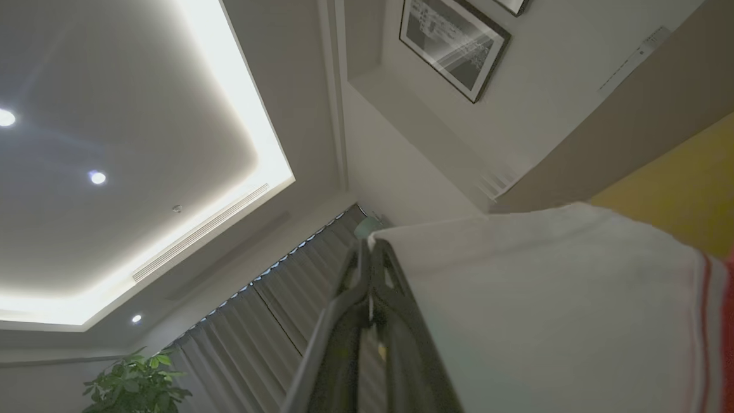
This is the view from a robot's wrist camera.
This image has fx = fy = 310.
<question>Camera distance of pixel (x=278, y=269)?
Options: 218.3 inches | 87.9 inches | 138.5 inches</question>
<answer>138.5 inches</answer>
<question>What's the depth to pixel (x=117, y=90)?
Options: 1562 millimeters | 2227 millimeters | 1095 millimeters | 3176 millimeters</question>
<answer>1562 millimeters</answer>
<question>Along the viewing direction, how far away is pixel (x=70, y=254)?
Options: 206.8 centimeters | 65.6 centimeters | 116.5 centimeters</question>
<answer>206.8 centimeters</answer>
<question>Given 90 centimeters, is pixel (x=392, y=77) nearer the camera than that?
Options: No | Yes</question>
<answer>No</answer>
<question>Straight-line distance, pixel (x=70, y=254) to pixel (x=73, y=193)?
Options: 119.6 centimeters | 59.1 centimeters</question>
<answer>59.1 centimeters</answer>
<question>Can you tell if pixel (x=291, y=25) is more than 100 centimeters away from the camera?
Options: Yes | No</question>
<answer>Yes</answer>
